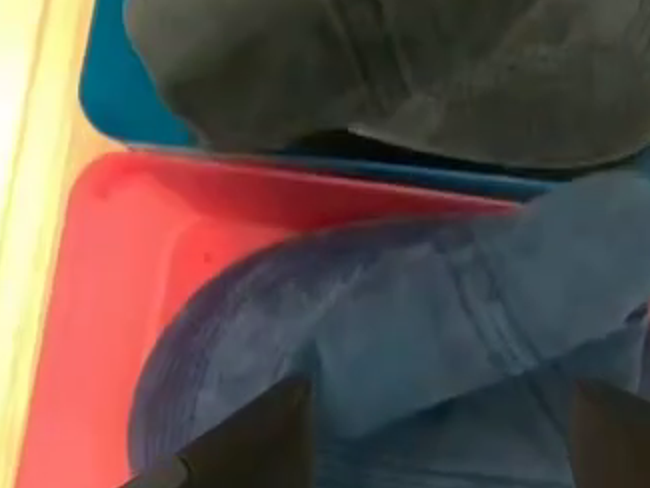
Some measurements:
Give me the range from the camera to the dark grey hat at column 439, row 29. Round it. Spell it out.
twenty centimetres
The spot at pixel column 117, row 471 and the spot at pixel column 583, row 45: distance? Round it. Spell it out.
twenty-five centimetres
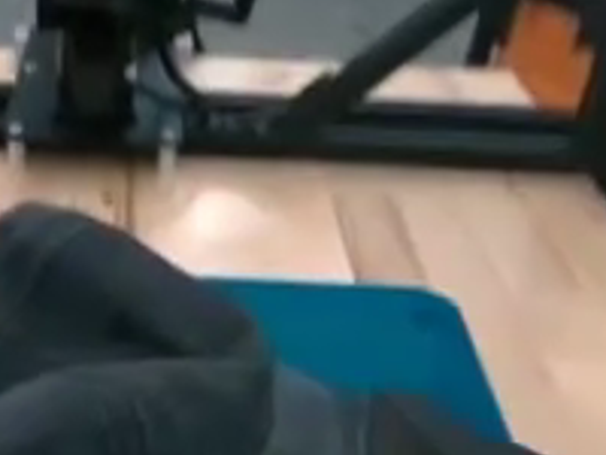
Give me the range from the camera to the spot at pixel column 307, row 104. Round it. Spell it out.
seventy-seven centimetres
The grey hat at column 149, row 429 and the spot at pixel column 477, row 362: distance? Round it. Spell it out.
nineteen centimetres
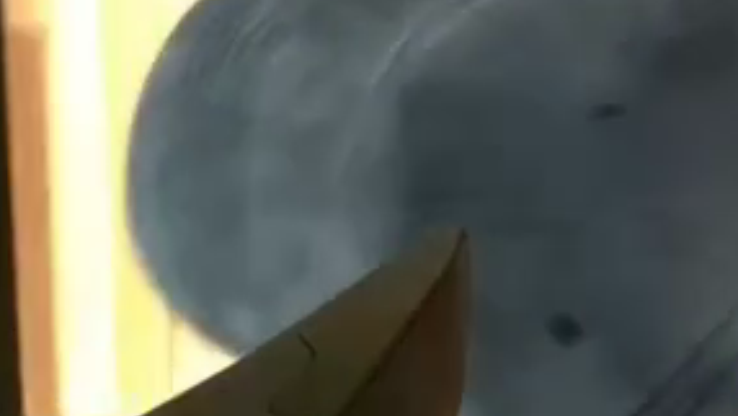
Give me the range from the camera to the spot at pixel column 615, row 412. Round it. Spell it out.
twenty-four centimetres
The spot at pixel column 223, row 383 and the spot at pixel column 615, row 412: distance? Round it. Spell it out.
nineteen centimetres
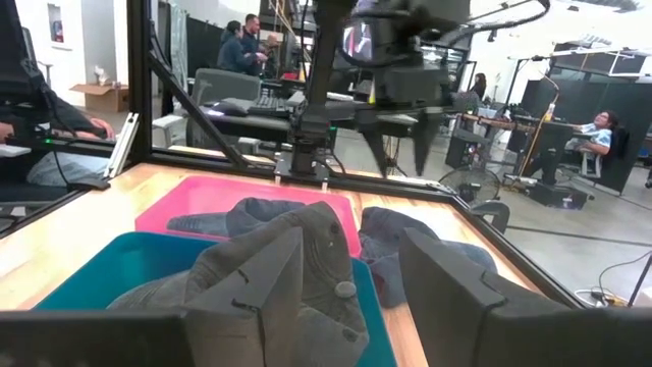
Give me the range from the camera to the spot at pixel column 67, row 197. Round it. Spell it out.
fifty-four centimetres
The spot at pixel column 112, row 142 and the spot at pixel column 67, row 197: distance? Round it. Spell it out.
twenty-five centimetres
